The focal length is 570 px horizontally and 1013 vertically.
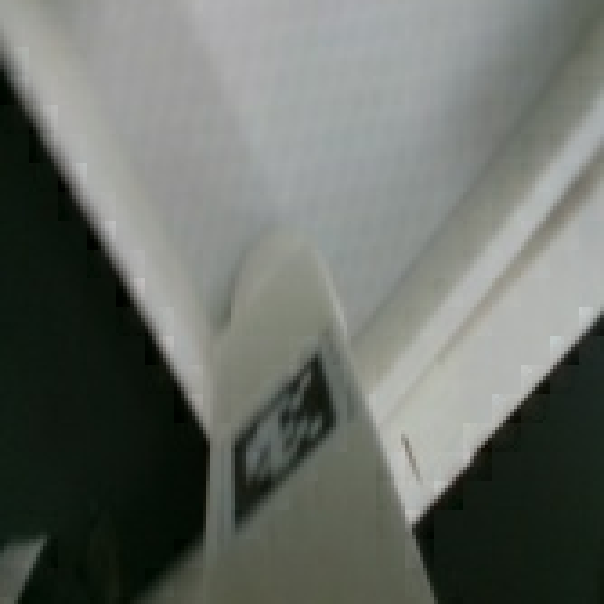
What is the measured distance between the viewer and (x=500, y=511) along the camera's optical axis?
20.8cm

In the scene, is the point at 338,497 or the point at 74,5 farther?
the point at 74,5

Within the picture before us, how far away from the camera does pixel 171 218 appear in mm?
176

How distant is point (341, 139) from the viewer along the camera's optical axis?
17.8 cm

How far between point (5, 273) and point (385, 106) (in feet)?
0.388

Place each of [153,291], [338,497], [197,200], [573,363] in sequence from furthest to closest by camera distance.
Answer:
[573,363], [197,200], [153,291], [338,497]

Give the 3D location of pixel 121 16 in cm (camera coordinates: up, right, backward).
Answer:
(4.6, -5.2, -16.4)

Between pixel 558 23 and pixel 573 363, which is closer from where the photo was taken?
pixel 558 23

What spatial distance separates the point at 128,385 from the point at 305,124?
0.073m

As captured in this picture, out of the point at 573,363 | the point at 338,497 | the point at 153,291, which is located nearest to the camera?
the point at 338,497

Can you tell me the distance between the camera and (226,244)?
179 mm

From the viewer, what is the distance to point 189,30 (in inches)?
6.59

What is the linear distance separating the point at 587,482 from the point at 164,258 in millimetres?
159

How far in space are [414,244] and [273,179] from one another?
0.157ft

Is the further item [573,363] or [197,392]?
[573,363]

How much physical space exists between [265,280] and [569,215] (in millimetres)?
88

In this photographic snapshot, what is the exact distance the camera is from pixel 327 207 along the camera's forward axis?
18.1cm

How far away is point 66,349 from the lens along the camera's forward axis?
0.594 feet

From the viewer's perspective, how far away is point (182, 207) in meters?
0.176

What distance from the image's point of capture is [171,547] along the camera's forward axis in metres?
0.196

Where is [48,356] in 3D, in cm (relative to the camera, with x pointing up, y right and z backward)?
(-0.9, -7.8, -18.1)

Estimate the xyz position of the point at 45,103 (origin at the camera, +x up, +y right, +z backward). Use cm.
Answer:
(2.7, -6.2, -14.0)

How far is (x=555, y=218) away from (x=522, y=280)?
0.53 inches
